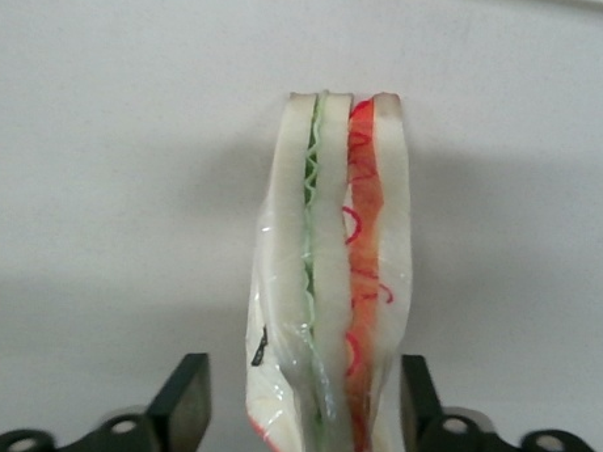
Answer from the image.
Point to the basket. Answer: I can't spot any basket.
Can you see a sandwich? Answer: yes
